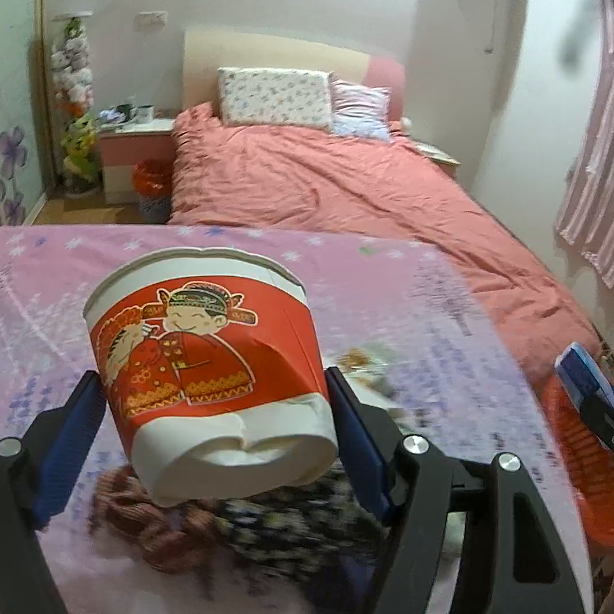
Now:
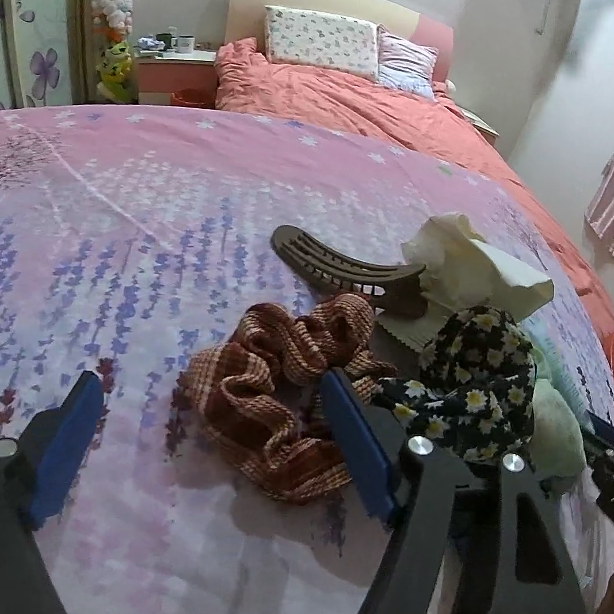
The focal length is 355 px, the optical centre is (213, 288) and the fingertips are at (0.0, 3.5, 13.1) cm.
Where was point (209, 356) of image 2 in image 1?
[105, 477]
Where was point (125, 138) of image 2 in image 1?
[63, 269]
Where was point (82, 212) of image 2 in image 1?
[28, 351]
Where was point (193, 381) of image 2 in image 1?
[97, 493]
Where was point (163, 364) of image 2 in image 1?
[85, 476]
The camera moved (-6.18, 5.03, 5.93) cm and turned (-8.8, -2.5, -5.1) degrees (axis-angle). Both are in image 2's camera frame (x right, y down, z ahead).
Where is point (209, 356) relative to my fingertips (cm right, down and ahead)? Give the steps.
Match in image 1: (105, 477)
Lens distortion: too large to triangulate
Depth ~ 14.1 cm
Right of the camera = (x - centre x) * depth / focal length = (209 - 213) * 14.1 / 355 = -0.2 cm
Down from the camera = (y - centre y) * depth / focal length = (356 - 288) * 14.1 / 355 = 2.7 cm
From the fingertips = (right, down, depth) - fingertips = (-0.2, 2.7, 14.1) - (0.0, 3.5, 13.1) = (-0.2, -0.8, 1.0) cm
Is that point where the fingertips would close? maybe
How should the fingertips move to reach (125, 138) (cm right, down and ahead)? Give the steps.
Match in image 1: (63, 269)
Lens distortion: too large to triangulate
Depth ~ 30.8 cm
Right of the camera ~ -8.4 cm
Down from the camera ~ -14.3 cm
From the fingertips = (right, down, depth) - fingertips = (-8.4, -14.3, 30.8) - (0.0, 3.5, 13.1) = (-8.4, -17.8, 17.7) cm
Is that point where the fingertips would close? no
